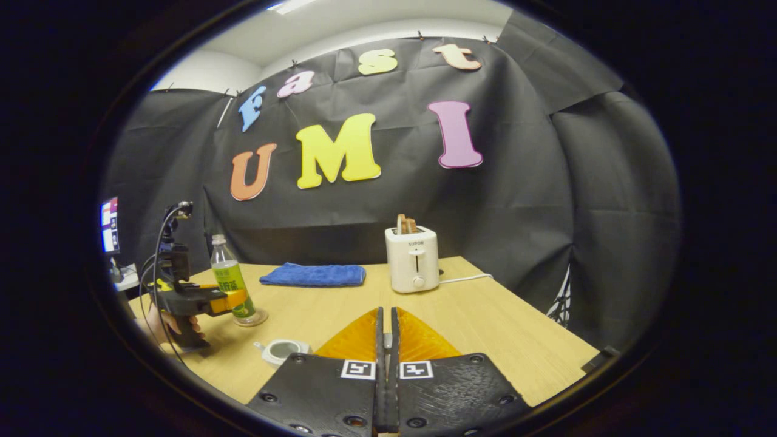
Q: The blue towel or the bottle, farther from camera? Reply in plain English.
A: Of the blue towel and the bottle, the one with the larger depth is the blue towel.
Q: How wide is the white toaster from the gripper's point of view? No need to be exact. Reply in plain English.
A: The estimated width of the white toaster is 12 centimetres.
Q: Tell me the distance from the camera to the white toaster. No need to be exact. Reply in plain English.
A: The photo places the white toaster at a depth of 45 centimetres.
